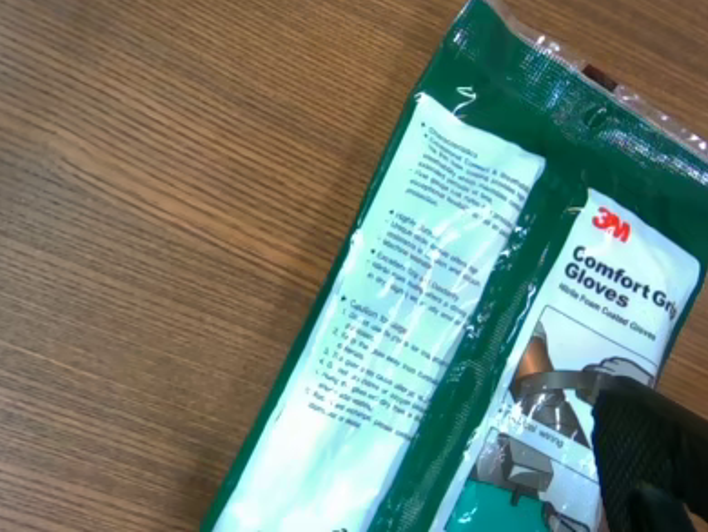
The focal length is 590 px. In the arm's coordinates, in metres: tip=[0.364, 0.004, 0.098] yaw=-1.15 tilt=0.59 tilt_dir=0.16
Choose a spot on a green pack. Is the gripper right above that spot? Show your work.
Green pack: at (518, 269)
Where the gripper would land: (226, 339)
Gap right in the image ≈ 0.101 m
Gap up in the image ≈ 0.024 m
Image right, in the arm's axes = (cos(yaw), sin(yaw)) = (cos(-1.15), sin(-1.15)) = (0.408, -0.913)
Image up, in the arm's axes = (-sin(yaw), cos(yaw)) = (0.913, 0.408)
Move = gap right * image right + gap up * image up = 0.101 * (0.408, -0.913) + 0.024 * (0.913, 0.408) = (0.063, -0.082) m
Goal = tip + move = (0.364, 0.004) + (0.063, -0.082) = (0.427, -0.078) m
Length of the move = sqrt(0.063^2 + (-0.082)^2) = 0.103 m
Lined up (within 0.02 m)? 0.103 >= 0.02, so no
